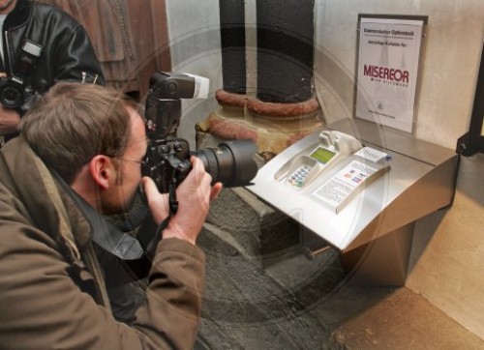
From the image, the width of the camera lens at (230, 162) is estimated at 11 cm.
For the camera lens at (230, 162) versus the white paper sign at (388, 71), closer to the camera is the camera lens.
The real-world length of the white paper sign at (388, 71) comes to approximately 29 cm.
